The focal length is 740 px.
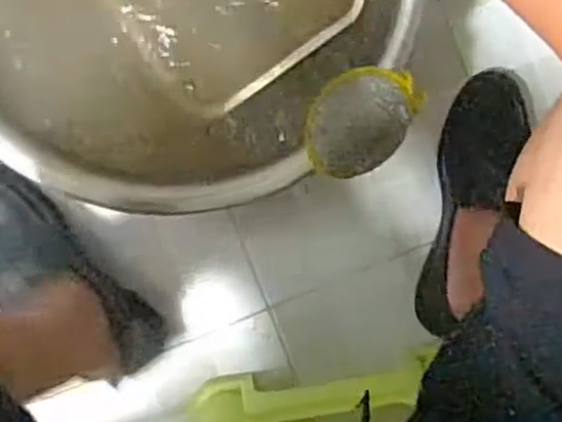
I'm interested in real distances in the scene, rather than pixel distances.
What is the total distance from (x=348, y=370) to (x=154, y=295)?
0.738 feet

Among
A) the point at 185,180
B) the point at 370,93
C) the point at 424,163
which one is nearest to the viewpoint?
the point at 370,93

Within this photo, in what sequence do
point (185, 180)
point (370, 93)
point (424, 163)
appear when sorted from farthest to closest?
point (424, 163) > point (185, 180) > point (370, 93)

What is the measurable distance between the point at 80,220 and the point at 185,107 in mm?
200

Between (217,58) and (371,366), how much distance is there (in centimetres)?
36.9

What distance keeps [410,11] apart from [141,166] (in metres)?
0.292

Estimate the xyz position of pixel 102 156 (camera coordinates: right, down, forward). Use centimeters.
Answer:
(-16.6, -5.3, 71.7)

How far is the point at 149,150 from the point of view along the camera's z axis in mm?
716

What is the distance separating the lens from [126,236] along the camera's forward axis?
83.2 centimetres

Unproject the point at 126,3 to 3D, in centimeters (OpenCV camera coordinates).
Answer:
(-14.2, -19.1, 68.2)

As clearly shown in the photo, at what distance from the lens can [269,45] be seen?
2.236 ft

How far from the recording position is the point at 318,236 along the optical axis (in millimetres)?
815

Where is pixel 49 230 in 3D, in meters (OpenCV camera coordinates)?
(-0.241, 0.018, 0.820)

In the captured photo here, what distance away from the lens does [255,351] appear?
0.831m

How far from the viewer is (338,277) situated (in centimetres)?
81.9

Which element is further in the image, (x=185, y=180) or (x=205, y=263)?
(x=205, y=263)

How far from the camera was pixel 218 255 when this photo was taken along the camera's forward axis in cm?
83.0

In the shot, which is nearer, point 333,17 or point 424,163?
point 333,17

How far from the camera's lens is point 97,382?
763mm

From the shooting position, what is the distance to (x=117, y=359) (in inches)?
30.57

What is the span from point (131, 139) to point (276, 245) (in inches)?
7.90

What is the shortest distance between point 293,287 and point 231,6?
0.313m

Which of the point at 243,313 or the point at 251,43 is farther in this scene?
the point at 243,313
